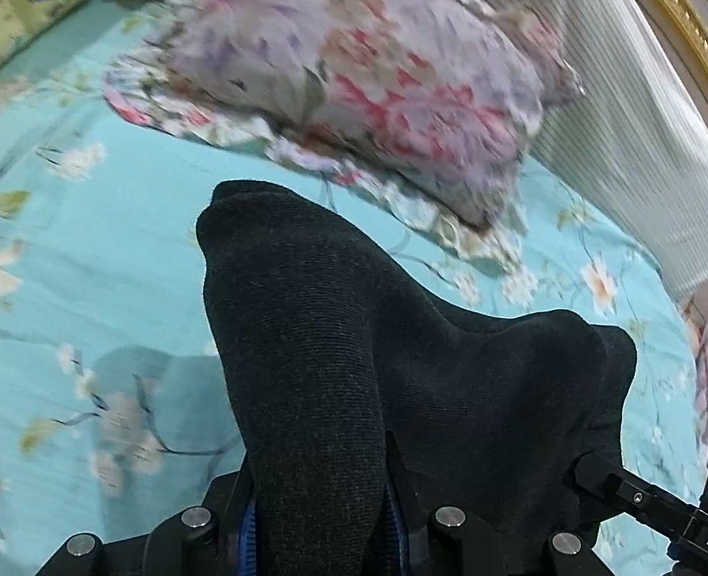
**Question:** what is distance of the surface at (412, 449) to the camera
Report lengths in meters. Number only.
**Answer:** 0.143

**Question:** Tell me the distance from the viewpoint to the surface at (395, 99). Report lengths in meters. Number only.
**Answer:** 0.338

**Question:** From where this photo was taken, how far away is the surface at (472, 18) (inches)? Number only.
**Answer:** 12.5

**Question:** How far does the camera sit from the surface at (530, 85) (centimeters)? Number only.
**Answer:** 36.3

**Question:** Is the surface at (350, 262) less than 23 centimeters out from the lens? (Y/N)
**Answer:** Y

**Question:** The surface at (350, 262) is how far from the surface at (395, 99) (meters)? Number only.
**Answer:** 0.274

